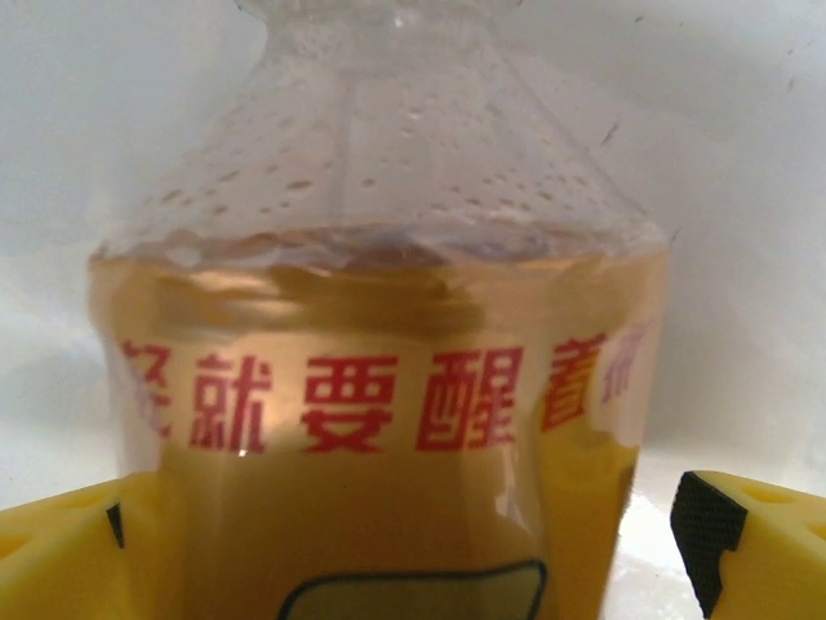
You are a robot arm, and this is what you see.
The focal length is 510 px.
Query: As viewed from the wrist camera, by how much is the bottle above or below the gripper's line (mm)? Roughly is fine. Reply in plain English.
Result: Target offset 46 millimetres up.
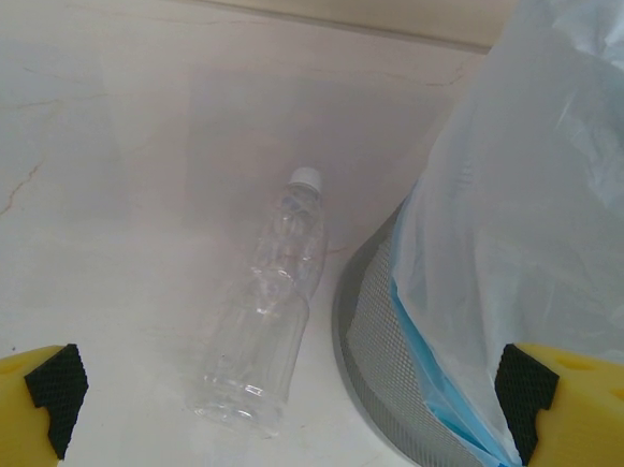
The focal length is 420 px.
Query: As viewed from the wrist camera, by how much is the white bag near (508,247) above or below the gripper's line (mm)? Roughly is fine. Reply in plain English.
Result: Target offset 6 millimetres up.
